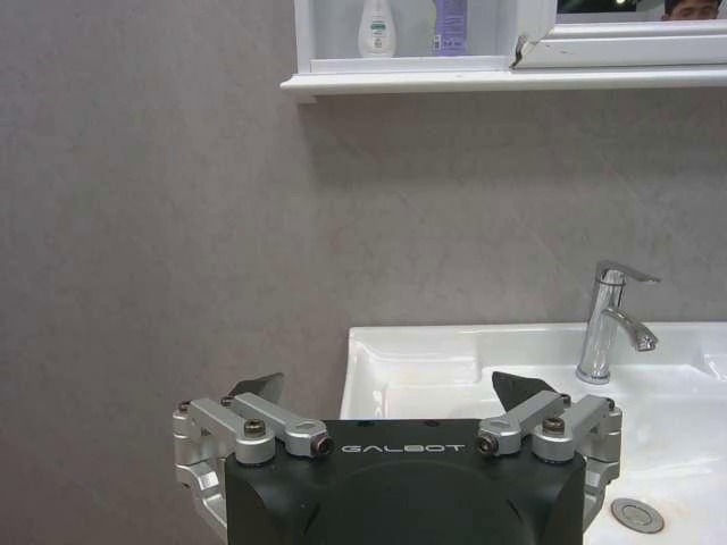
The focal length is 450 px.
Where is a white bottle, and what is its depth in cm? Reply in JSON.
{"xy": [377, 33], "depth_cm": 57.9}
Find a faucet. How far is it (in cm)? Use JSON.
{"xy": [607, 312], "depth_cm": 66.7}
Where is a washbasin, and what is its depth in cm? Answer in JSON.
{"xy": [407, 371], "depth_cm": 72.4}
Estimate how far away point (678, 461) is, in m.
0.660
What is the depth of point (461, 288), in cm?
76.1
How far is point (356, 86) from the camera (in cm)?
56.5
